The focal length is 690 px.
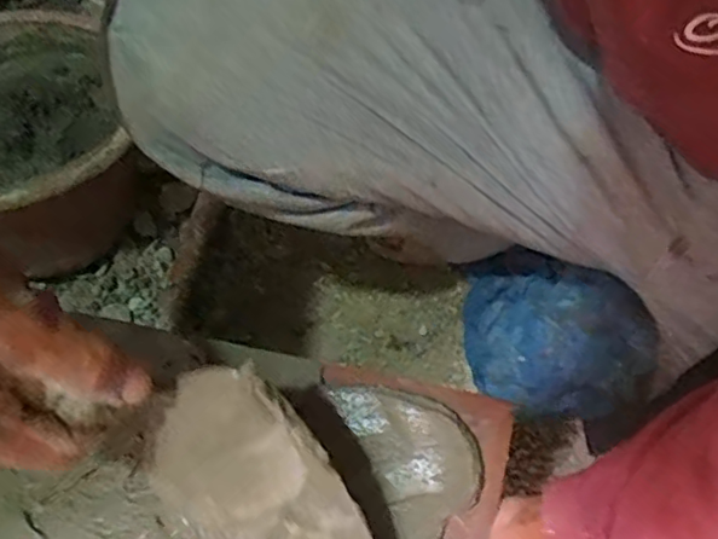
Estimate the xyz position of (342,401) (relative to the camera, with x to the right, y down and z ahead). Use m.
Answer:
(-0.009, 0.071, 0.369)

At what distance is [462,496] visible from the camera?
338 mm

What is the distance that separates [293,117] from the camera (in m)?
0.349

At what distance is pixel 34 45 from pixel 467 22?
462mm

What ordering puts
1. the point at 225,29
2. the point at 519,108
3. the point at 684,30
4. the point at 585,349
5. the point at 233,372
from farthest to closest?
the point at 585,349, the point at 519,108, the point at 225,29, the point at 233,372, the point at 684,30

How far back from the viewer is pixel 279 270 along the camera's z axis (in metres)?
0.703

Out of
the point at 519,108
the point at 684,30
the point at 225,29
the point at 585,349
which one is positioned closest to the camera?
the point at 684,30

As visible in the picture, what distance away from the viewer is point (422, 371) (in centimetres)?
62.1

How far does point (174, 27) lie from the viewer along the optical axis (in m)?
0.329

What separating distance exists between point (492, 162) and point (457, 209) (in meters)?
0.043

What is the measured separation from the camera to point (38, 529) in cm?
36.9

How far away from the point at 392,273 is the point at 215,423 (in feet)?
1.294

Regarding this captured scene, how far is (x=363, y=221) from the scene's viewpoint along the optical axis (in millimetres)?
437

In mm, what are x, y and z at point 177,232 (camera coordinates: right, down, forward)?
(-185, -38, 704)

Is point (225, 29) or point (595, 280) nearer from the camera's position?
point (225, 29)

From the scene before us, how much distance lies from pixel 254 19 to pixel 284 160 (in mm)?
70

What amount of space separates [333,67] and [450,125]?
75 millimetres

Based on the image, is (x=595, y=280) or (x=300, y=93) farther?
(x=595, y=280)

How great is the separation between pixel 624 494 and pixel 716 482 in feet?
0.121

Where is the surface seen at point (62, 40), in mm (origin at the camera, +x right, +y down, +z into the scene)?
(-287, -221, 668)

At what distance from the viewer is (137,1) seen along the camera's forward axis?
0.326 m

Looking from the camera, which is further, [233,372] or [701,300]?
[701,300]

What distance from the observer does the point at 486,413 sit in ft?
1.185
